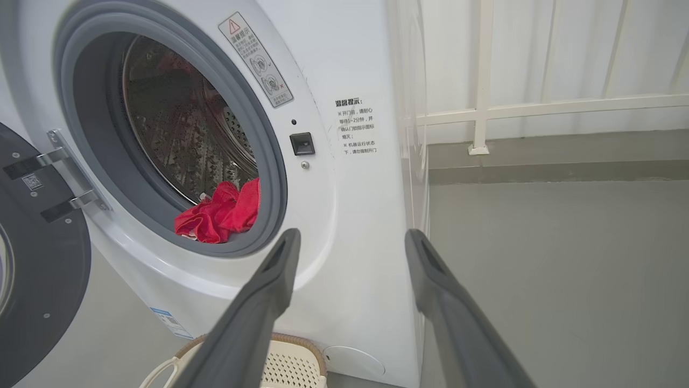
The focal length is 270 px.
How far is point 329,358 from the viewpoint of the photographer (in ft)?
1.372

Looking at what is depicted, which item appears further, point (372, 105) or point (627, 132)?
point (627, 132)

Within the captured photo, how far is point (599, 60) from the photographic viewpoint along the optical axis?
2.403ft

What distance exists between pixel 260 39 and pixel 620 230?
895 millimetres

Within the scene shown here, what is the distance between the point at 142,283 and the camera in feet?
1.589

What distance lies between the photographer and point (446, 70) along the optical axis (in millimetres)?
864

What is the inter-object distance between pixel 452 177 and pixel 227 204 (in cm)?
74.2

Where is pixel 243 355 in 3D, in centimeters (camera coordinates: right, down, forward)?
(-2.2, 3.5, 5.7)

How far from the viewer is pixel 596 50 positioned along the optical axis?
0.723 m

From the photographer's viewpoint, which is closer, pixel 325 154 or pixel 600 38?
pixel 325 154

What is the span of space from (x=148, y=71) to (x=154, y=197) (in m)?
0.242

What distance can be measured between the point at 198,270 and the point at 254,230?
17.4 cm

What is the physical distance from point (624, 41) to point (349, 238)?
1.014 m

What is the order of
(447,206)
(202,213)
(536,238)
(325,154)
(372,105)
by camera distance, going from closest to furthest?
(372,105), (325,154), (202,213), (536,238), (447,206)

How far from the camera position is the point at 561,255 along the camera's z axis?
1.984ft

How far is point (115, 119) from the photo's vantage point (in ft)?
1.203

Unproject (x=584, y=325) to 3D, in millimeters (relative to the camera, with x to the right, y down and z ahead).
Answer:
(437, 236, 459)

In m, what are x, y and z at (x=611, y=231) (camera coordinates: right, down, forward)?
(0.670, 0.091, 0.632)

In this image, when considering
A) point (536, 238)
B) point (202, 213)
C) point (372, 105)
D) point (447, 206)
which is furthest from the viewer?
point (447, 206)

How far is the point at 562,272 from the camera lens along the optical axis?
0.564 meters

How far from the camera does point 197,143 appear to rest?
58.2 cm

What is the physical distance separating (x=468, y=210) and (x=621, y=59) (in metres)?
0.622

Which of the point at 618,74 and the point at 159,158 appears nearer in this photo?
the point at 159,158
